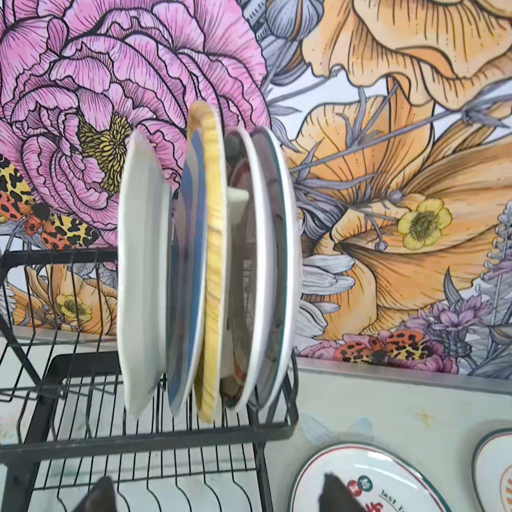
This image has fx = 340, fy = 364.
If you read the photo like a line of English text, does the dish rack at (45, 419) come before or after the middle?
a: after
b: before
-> b
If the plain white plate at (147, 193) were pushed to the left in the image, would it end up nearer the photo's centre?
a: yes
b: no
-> b
